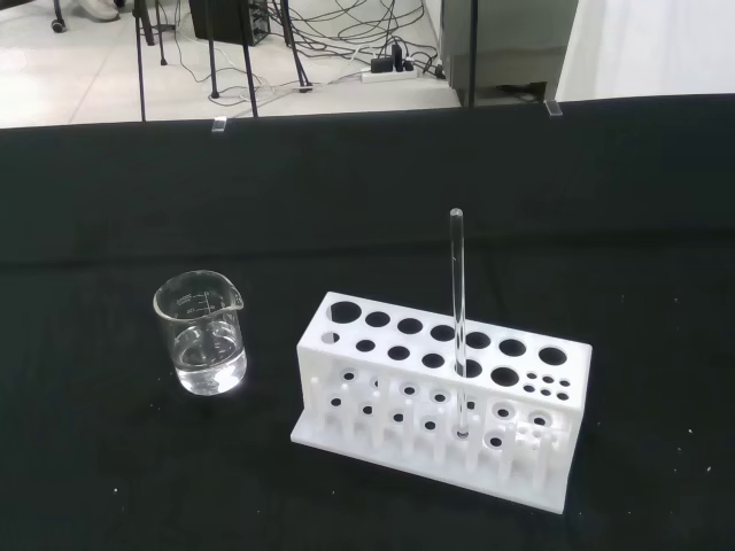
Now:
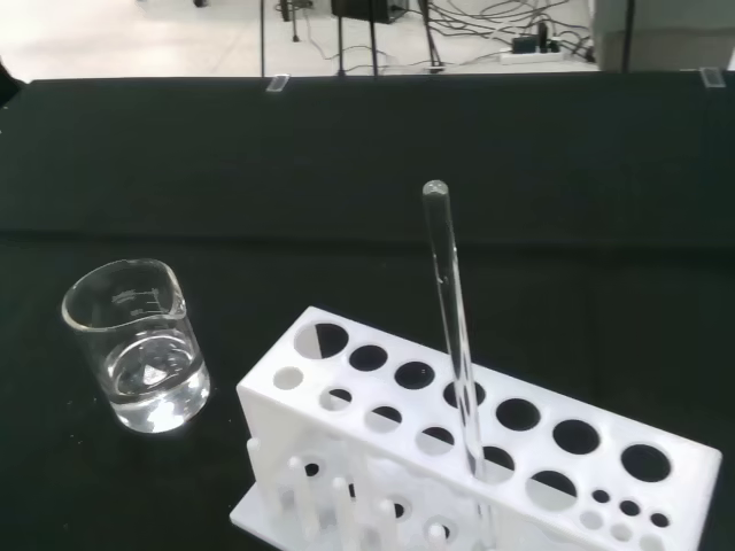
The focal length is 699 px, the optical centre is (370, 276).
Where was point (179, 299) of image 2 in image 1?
[237, 295]
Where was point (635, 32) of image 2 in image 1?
[477, 54]
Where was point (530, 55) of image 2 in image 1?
[387, 74]
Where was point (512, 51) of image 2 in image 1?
[372, 70]
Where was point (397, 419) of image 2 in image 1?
[407, 352]
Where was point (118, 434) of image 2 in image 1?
[183, 399]
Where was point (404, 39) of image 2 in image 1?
[272, 61]
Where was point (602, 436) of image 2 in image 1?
[526, 346]
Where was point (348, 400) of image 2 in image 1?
[373, 345]
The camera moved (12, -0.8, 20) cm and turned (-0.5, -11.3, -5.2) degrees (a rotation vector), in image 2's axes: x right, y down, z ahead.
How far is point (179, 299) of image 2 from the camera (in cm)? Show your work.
Match in image 1: (237, 295)
Lens distortion: small
Without the rotation = (237, 295) rotated by (0.5, 11.3, 5.2) degrees = (375, 283)
Parallax in x = 375 - 179 = 196 px
Pixels from centre = 375 - 370 = 5 px
Depth = (focal length * move right - pixels from centre * move ahead) / parallax = (699 * 12 - 5 * 20) / 196 = (8388 - 100) / 196 = 8288 / 196 = 42.3 cm
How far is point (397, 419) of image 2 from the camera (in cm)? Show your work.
Match in image 1: (407, 352)
Lens distortion: small
Without the rotation = (407, 352) rotated by (0.5, 11.3, 5.2) degrees = (541, 357)
Parallax in x = 541 - 397 = 144 px
Pixels from centre = 541 - 370 = 171 px
Depth = (focal length * move right - pixels from centre * move ahead) / parallax = (699 * 12 - 171 * 20) / 144 = (8388 - 3420) / 144 = 4968 / 144 = 34.5 cm
